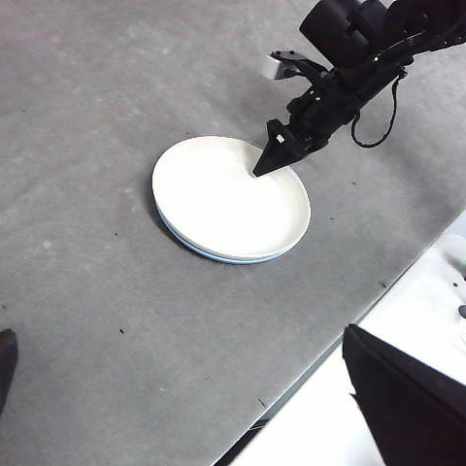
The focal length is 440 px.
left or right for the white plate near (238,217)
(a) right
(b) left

a

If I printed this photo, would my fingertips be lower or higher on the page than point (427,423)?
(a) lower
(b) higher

b

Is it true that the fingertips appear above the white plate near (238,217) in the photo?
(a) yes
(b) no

b

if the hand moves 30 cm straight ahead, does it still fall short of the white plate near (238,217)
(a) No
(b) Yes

b

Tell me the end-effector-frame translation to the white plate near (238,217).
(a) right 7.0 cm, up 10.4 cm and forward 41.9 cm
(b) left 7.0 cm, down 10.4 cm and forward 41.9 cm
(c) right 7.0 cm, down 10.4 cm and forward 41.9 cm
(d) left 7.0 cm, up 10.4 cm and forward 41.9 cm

c

